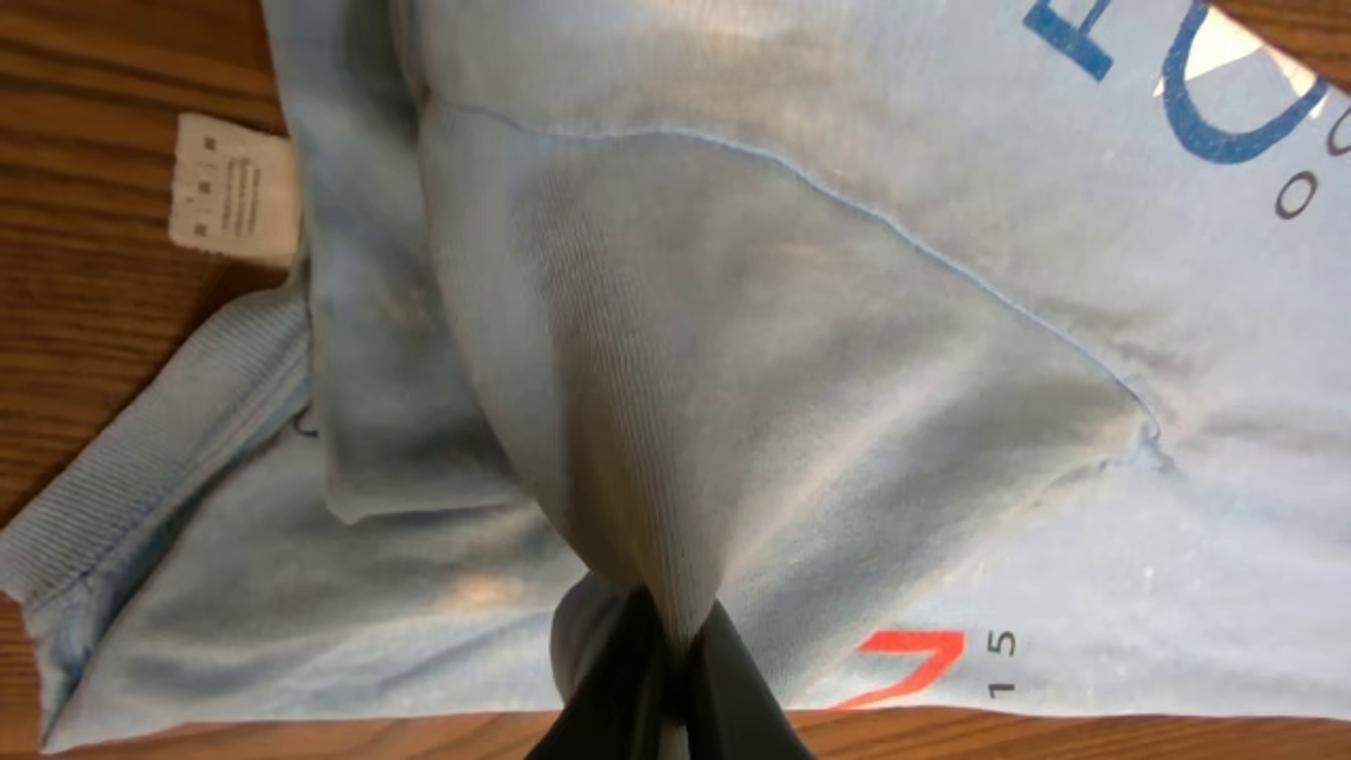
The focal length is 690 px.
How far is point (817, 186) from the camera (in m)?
0.167
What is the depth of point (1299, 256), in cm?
21.5
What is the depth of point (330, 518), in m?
0.161
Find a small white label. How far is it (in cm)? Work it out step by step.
Location: (237, 178)
Opposite edges: (230, 253), (245, 130)
Size in pixels = sqrt((245 - 230)**2 + (253 - 130)**2) = 124 px
Actual size ~ 2.5 cm
Depth = focal length * actual size / size in pixels = 690 * 2.5 / 124 = 13.9 cm
